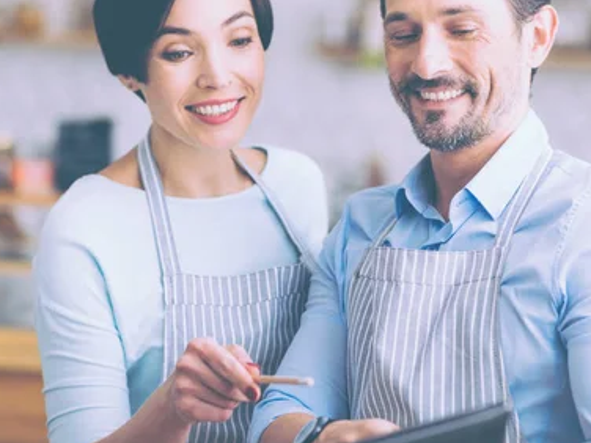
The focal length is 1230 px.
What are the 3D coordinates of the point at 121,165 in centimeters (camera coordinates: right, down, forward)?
(-29, -9, 208)

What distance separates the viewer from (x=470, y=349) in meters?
1.61

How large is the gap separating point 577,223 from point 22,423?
296 centimetres

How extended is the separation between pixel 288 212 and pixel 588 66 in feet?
11.9

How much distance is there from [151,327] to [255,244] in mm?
230

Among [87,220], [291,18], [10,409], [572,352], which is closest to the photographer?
[572,352]

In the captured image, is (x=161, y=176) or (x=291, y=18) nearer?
(x=161, y=176)

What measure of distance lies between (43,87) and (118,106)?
372 millimetres

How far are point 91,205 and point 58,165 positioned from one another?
2.53 meters

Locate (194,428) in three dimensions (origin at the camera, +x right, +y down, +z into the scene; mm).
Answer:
(-158, 322, 1915)

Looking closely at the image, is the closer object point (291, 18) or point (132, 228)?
point (132, 228)

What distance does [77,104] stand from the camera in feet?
19.1

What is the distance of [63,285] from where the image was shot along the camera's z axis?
1.87 metres

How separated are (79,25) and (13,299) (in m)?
1.60

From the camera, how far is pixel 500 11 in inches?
66.5

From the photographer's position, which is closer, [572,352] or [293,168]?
[572,352]

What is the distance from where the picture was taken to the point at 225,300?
1.98 metres

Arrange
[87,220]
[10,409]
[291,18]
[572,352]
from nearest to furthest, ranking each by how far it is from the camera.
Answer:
[572,352] < [87,220] < [10,409] < [291,18]

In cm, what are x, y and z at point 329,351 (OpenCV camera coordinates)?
(5, 19, 181)

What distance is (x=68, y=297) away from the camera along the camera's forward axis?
6.11 feet

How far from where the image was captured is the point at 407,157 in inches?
222

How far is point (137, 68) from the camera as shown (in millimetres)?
1948

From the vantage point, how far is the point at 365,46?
17.6 feet
